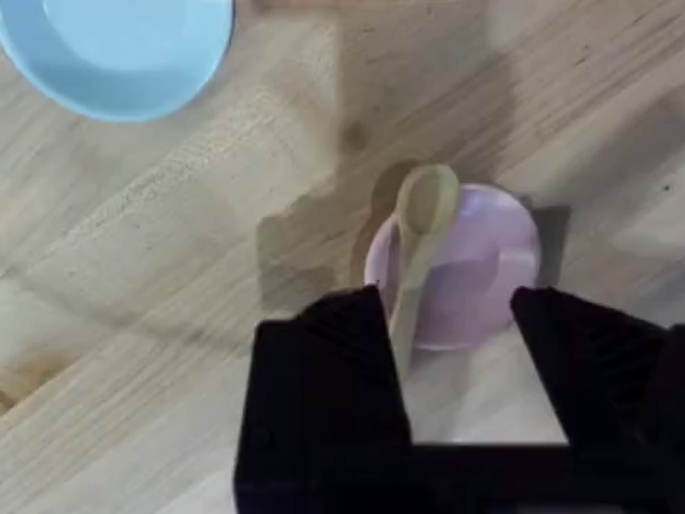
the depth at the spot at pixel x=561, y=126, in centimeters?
22.3 centimeters.
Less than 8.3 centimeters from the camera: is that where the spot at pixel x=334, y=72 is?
No.
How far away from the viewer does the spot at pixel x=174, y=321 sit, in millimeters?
232 millimeters.
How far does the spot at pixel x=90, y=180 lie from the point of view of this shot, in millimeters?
204 millimeters.
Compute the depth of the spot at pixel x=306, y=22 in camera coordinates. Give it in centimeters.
19.4 centimeters.
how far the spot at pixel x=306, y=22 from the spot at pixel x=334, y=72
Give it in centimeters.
2.1 centimeters.
